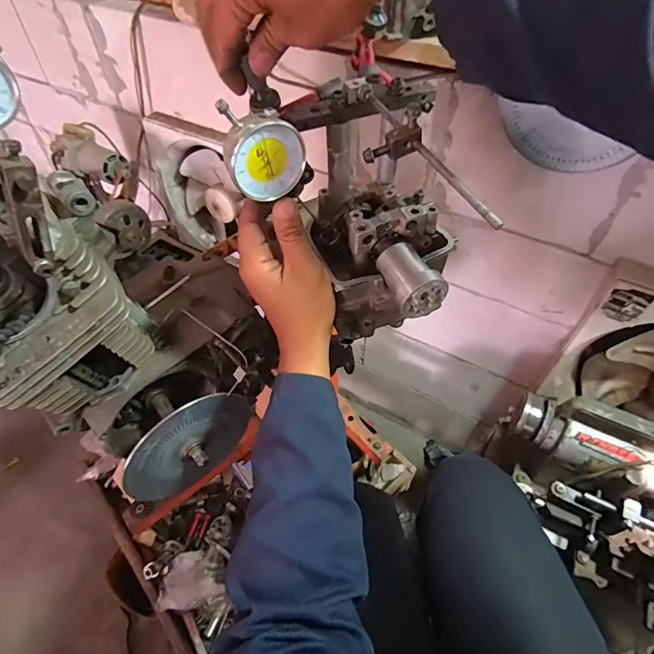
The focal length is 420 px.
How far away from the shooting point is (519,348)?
2.830 ft

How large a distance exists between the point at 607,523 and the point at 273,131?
682 mm

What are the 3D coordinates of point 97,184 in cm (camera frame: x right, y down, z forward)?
(-49.7, -30.7, 90.8)

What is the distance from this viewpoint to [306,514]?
33.9 cm

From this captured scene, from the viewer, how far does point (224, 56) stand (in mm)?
284

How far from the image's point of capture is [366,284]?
36.4cm

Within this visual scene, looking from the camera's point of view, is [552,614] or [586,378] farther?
[586,378]

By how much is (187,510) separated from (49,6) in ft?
3.683

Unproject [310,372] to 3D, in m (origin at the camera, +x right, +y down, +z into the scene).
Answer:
(-0.015, 0.040, 0.368)

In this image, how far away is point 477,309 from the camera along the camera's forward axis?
0.843 m

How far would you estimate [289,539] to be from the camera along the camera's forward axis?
33.1 cm

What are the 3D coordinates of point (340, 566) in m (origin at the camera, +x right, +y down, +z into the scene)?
(0.011, 0.190, 0.337)

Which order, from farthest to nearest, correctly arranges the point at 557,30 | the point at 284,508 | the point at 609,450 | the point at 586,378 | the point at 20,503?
the point at 20,503 → the point at 586,378 → the point at 609,450 → the point at 284,508 → the point at 557,30

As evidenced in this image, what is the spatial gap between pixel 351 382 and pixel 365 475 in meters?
0.429

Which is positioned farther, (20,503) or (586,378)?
(20,503)

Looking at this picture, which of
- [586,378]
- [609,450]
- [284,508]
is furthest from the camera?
[586,378]

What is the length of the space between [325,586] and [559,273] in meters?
0.602

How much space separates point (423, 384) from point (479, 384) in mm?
159

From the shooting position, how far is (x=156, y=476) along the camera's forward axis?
46.2 centimetres

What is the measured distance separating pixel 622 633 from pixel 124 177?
1.264 meters

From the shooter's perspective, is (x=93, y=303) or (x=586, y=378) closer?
(x=93, y=303)

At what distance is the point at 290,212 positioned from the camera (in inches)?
13.07

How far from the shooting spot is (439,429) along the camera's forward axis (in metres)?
1.248
